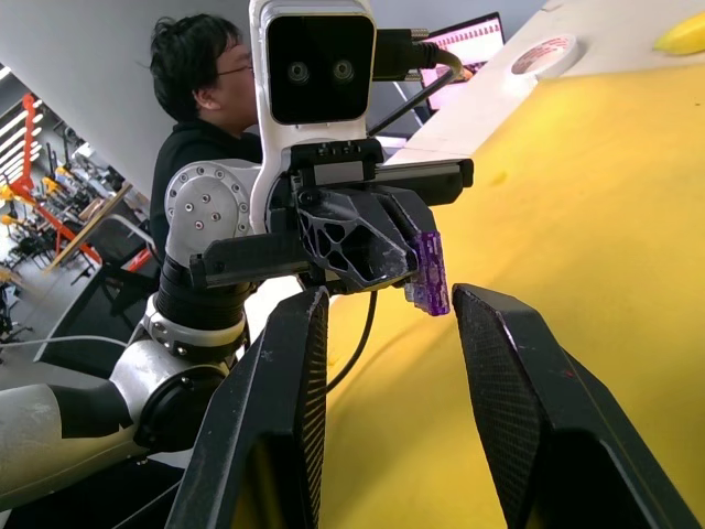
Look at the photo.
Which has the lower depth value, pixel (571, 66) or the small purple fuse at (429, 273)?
The small purple fuse at (429, 273)
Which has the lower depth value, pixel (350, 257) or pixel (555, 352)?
Pixel (555, 352)
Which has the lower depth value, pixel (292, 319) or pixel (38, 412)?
Pixel (292, 319)
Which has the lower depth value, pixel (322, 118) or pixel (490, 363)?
Pixel (490, 363)
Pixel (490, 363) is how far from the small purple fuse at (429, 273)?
2.6 centimeters
